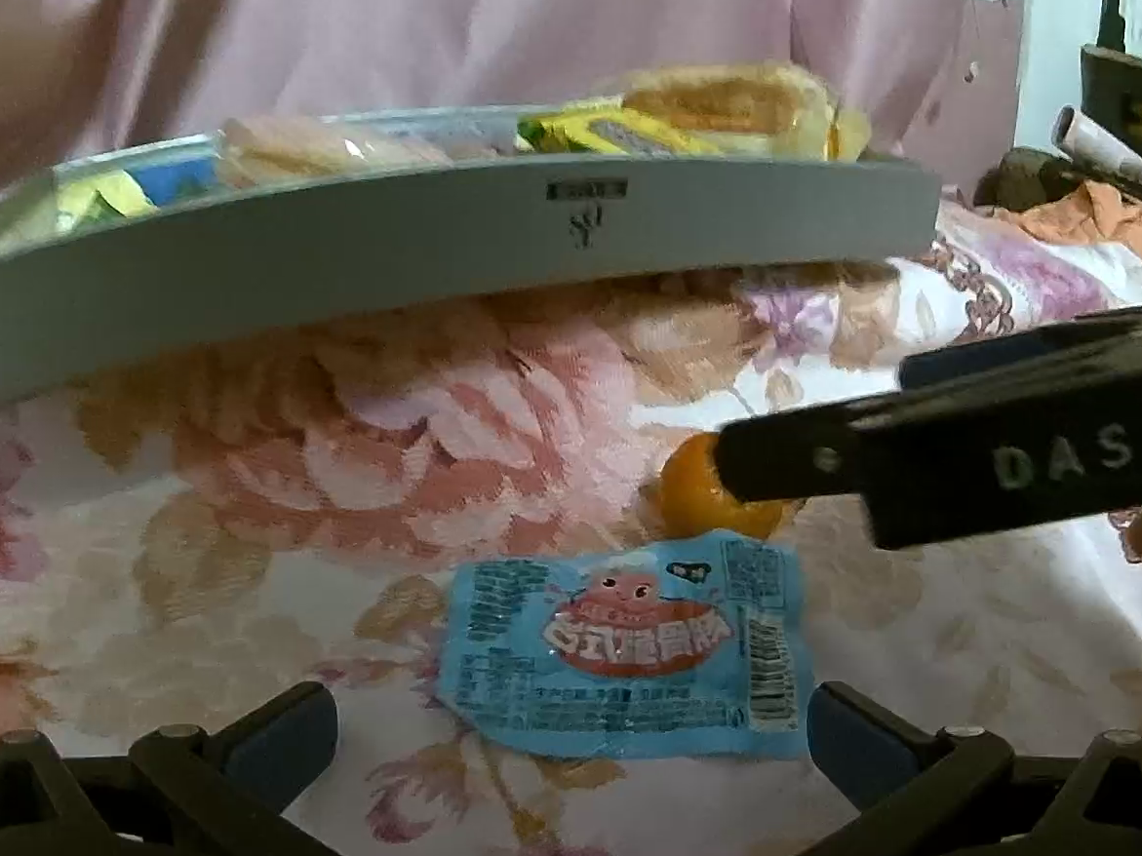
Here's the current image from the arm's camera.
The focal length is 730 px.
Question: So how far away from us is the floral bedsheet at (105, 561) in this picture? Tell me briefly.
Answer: The depth is 17.6 cm.

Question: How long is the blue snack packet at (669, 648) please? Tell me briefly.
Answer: Probably 8.4 cm.

